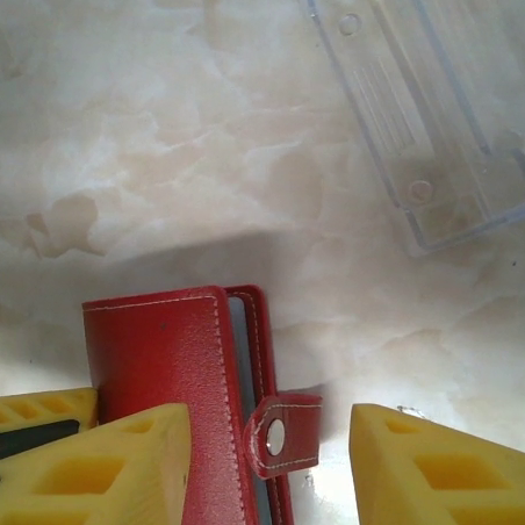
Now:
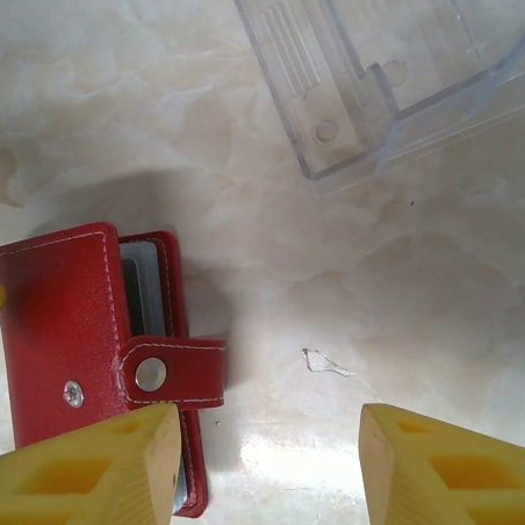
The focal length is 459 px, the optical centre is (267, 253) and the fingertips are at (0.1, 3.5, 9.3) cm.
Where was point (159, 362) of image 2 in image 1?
[281, 424]
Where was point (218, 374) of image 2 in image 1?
[317, 432]
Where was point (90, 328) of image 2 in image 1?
[198, 388]
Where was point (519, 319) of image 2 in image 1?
out of view
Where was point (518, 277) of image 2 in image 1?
out of view
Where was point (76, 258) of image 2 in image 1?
[183, 320]
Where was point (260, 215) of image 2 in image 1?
[352, 271]
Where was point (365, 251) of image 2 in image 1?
[464, 310]
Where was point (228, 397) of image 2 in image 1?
[318, 453]
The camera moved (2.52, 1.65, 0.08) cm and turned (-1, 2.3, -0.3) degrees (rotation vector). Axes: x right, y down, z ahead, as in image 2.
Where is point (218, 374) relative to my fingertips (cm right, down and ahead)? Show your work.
In image 1: (317, 432)
Lens distortion: small
Without the rotation = (317, 432) rotated by (1, -2.3, 0.3) degrees = (297, 422)
Parallax in x = 297 − 218 = 79 px
Pixels from centre = 297 − 267 = 30 px
Depth = (focal length × move right − pixels from centre × move ahead) ÷ parallax = (459 × 2.52 − 30 × 0.08) ÷ 79 = (1156.68 − 2.4) ÷ 79 = 1154.28 ÷ 79 = 14.6 cm
Right of the camera = (x − centre x) × depth ÷ focal length = (218 − 267) × 14.6 ÷ 459 = -1.6 cm
Down from the camera = (y − centre y) × depth ÷ focal length = (374 − 253) × 14.6 ÷ 459 = 3.8 cm
From the fingertips = (right, down, depth) − fingertips = (-1.6, 3.8, 14.6) − (0.1, 3.5, 9.3) = (-1.7, 0.3, 5.3) cm
Between the fingers? no
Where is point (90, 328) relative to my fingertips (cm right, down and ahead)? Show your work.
In image 1: (198, 388)
Lens distortion: small
Without the rotation = (198, 388) rotated by (1, -2.3, 0.3) degrees = (179, 380)
Parallax in x = 179 − 90 = 89 px
Pixels from centre = 179 − 267 = -88 px
Depth = (focal length × move right − pixels from centre × move ahead) ÷ parallax = (459 × 2.52 − (-88) × 0.08) ÷ 89 = (1156.68 − (-7.04)) ÷ 89 = 1163.72 ÷ 89 = 13.1 cm
Right of the camera = (x − centre x) × depth ÷ focal length = (90 − 267) × 13.1 ÷ 459 = -5.1 cm
Down from the camera = (y − centre y) × depth ÷ focal length = (328 − 253) × 13.1 ÷ 459 = 2.1 cm
From the fingertips = (right, down, depth) − fingertips = (-5.1, 2.1, 13.1) − (0.1, 3.5, 9.3) = (-5.2, -1.4, 3.8) cm
Between the fingers? no
